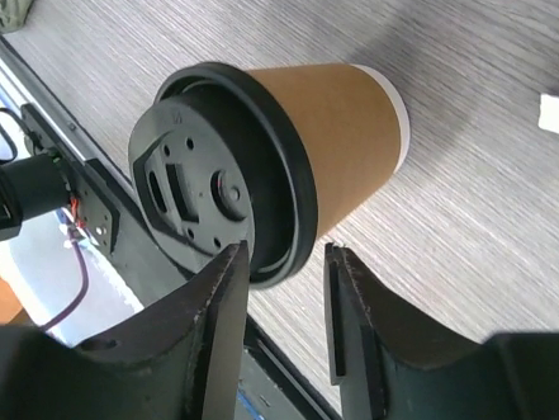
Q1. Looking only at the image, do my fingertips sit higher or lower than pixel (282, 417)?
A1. Higher

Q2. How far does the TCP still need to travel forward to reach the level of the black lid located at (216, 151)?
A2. 3.3 centimetres

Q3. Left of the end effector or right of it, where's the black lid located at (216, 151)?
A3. Left

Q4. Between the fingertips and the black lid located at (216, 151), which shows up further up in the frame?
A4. The black lid located at (216, 151)

